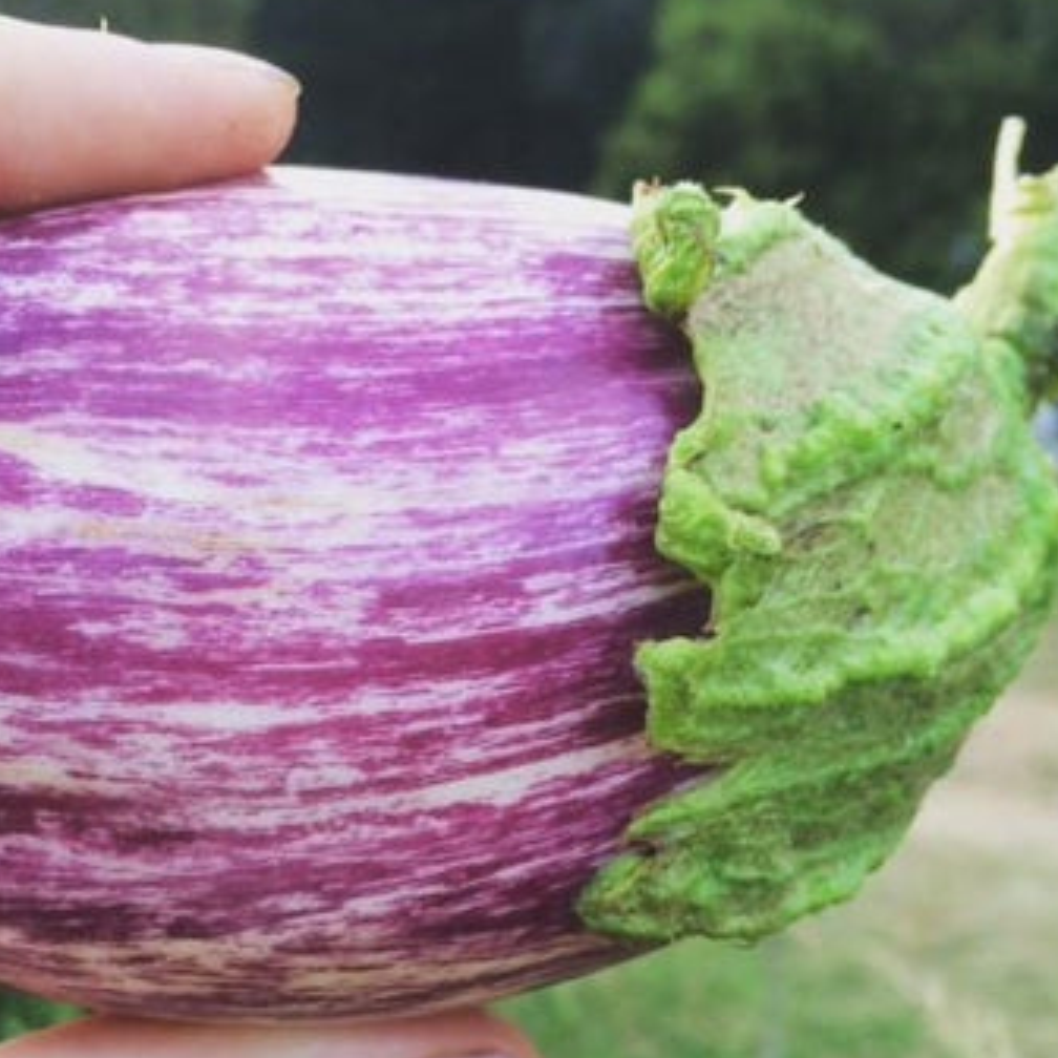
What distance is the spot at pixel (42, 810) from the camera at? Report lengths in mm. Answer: Relative to the camera, the spot at pixel (42, 810) sits at a depth of 278 mm.
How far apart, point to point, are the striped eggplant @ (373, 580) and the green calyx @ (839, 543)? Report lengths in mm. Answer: Measured in 3D, the distance from the striped eggplant @ (373, 580) to the green calyx @ (839, 543) is 42 mm.
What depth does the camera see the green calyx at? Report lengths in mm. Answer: The image puts the green calyx at a depth of 279 mm.
